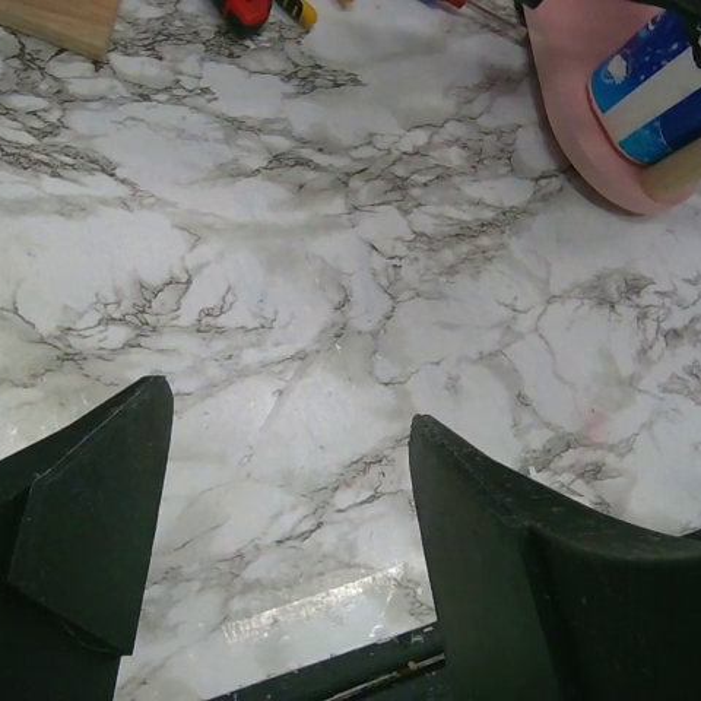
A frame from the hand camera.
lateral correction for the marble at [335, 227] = right
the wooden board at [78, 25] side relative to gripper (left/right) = left
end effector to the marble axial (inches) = 9
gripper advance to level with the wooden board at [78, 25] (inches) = 11
